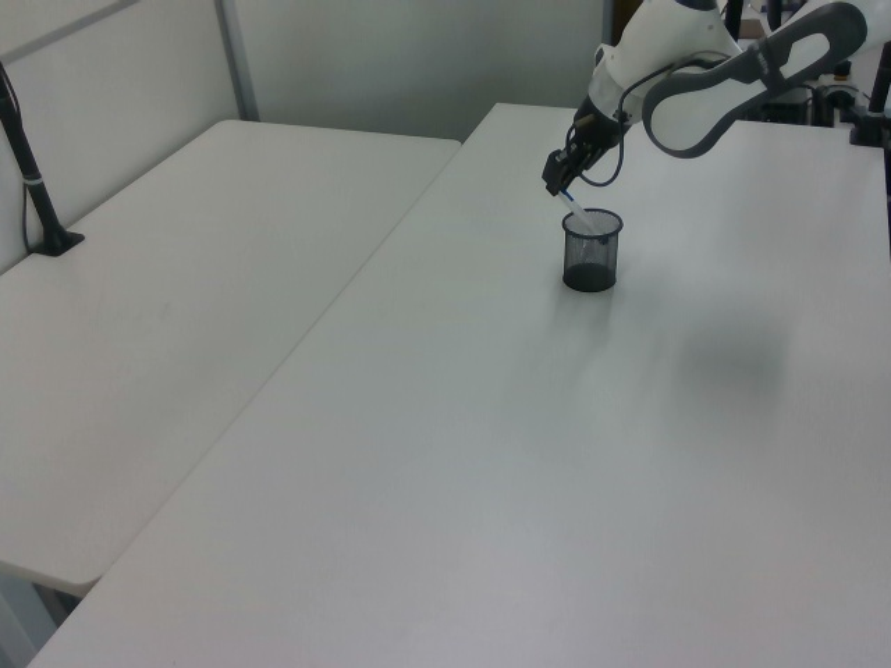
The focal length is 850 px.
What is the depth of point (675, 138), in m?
1.003
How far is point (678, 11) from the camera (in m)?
1.008
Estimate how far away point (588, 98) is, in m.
1.162
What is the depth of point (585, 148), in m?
1.201
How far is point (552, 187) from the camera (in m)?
1.276
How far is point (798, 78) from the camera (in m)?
0.921
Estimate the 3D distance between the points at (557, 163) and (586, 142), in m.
0.049
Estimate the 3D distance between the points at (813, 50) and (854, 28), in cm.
4.2
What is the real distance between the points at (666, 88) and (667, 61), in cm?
8.0
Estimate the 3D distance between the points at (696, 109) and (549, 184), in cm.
33.1
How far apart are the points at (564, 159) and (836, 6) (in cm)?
41.1
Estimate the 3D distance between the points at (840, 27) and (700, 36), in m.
0.185
